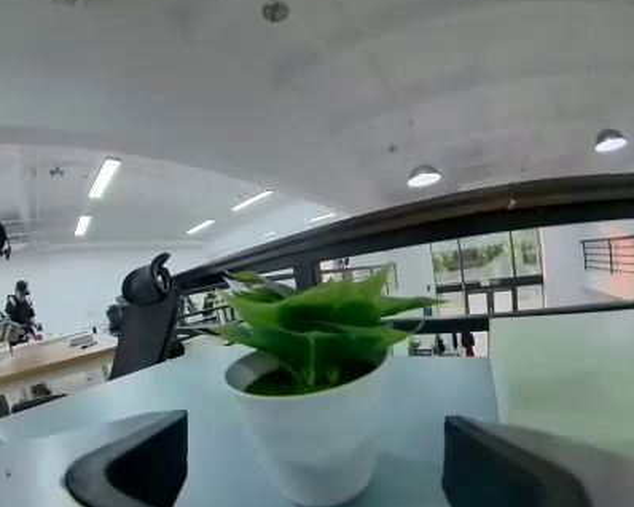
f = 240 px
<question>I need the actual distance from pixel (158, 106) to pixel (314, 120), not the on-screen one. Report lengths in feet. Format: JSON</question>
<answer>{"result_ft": 9}</answer>
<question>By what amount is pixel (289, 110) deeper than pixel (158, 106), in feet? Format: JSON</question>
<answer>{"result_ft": 5}</answer>
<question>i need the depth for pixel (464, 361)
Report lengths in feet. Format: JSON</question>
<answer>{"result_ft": 1}</answer>
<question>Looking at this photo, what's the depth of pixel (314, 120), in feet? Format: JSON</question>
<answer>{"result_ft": 13}</answer>
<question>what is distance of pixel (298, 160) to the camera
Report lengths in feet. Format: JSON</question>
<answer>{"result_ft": 12}</answer>
